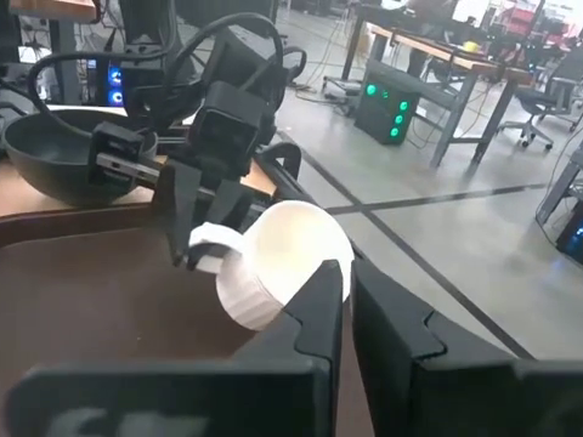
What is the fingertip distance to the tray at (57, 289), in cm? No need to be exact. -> 32cm
